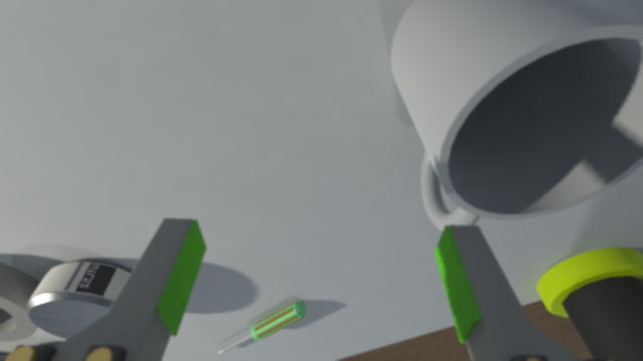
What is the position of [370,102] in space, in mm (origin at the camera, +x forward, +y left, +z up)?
(184, -27, 43)

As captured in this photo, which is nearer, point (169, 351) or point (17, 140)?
point (17, 140)

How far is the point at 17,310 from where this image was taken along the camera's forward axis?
0.897 feet

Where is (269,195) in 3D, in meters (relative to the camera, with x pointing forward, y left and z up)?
(0.229, 0.036, -0.010)

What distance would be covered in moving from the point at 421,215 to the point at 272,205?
11.0 cm

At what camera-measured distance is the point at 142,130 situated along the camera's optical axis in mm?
191

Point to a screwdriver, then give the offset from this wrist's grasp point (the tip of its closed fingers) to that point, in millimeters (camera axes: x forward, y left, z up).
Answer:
(274, 323), offset (229, 46, -124)

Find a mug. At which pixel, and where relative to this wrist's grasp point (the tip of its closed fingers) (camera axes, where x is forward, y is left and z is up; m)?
[531,115], offset (0.055, -0.097, 0.047)

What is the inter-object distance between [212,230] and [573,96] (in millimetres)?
229

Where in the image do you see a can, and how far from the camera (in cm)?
[75,296], 24.6 cm

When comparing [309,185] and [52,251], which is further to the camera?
[52,251]

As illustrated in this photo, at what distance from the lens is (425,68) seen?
0.121m

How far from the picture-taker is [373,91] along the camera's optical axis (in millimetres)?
180

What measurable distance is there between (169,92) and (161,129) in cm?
2.6

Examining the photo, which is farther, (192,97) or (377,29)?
(192,97)

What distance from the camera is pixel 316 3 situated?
0.150m

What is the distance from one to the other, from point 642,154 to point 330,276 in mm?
233

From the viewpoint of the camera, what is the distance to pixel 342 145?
0.203 metres

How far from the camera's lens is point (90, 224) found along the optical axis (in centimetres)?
24.2

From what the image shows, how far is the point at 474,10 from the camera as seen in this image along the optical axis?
4.40 inches
